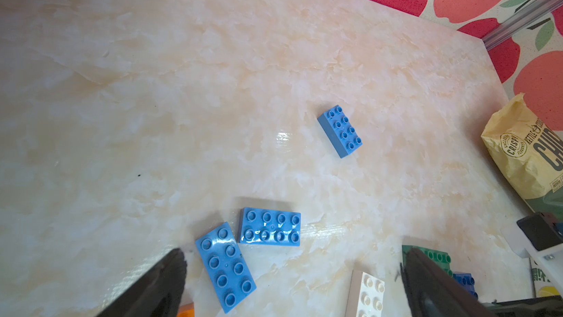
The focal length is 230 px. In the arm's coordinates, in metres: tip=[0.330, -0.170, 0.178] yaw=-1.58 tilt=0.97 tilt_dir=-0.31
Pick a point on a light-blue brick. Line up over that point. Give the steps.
Light-blue brick: at (225, 266)
Going straight down, the gripper lands at: (235, 249)
Error right in the picture: about -0.008 m
Error up in the picture: about -0.013 m
Picture right, in the arm's axes = (cos(yaw), sin(yaw)) = (cos(-1.58), sin(-1.58)) = (-0.009, -1.000)
Picture up, in the arm's axes = (-sin(yaw), cos(yaw)) = (1.000, -0.009)
Move = error right * picture right + error up * picture up = -0.008 * (-0.009, -1.000) + (-0.013) * (1.000, -0.009) = (-0.013, 0.008) m
New position = tip + move = (0.330, -0.170) + (-0.013, 0.008) = (0.317, -0.162) m
Length of the move = sqrt((-0.013)^2 + 0.008^2) = 0.015 m
Already lined up (within 0.02 m)? 0.015 < 0.02, so yes
